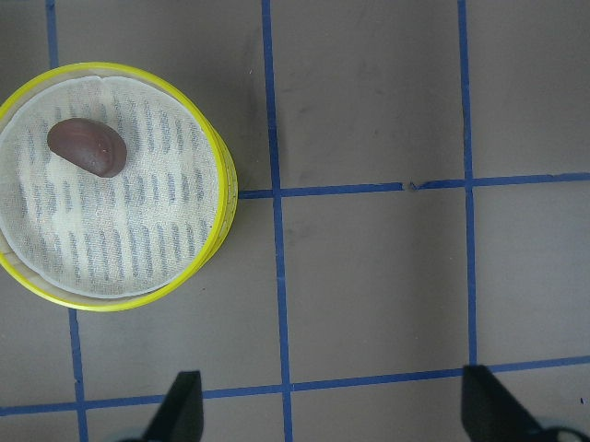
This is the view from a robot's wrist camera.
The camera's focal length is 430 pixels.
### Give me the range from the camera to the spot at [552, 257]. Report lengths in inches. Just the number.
21.4

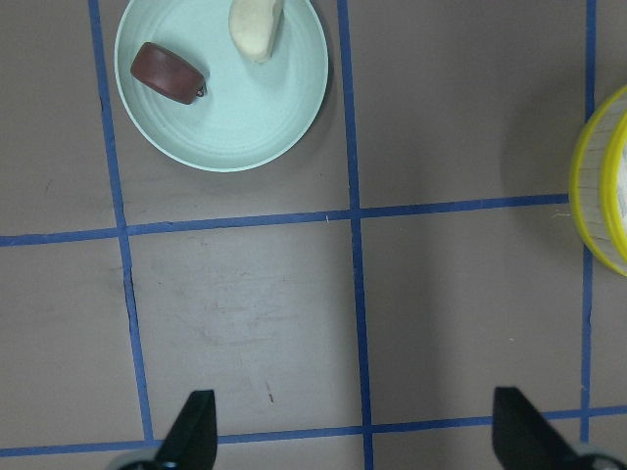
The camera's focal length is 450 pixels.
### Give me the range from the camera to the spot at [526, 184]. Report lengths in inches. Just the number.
18.3

